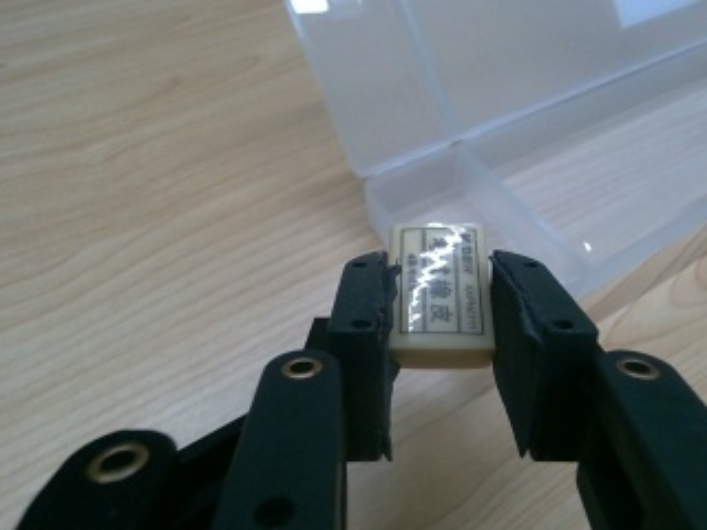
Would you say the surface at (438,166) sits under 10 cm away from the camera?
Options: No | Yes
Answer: No
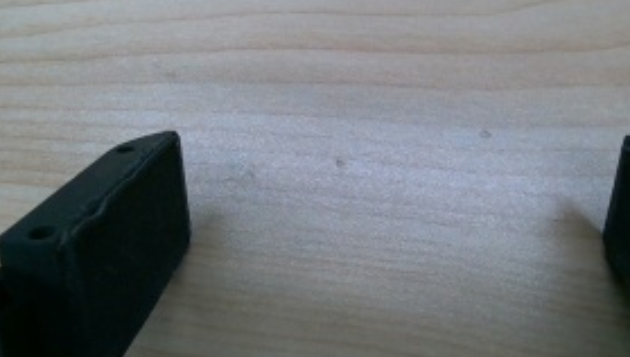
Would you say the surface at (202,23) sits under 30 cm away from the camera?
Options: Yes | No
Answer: Yes
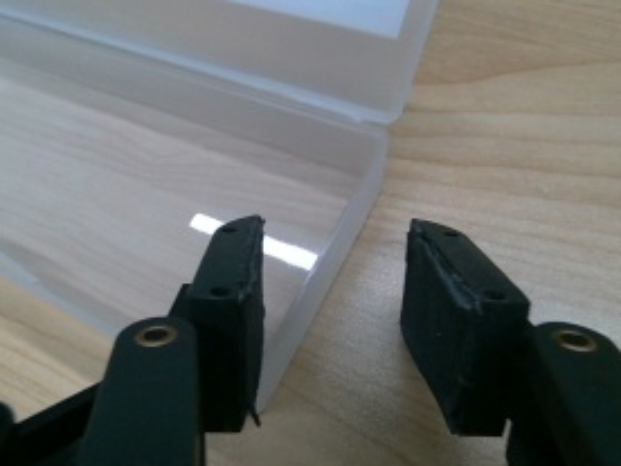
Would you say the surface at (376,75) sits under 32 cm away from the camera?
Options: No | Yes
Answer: Yes
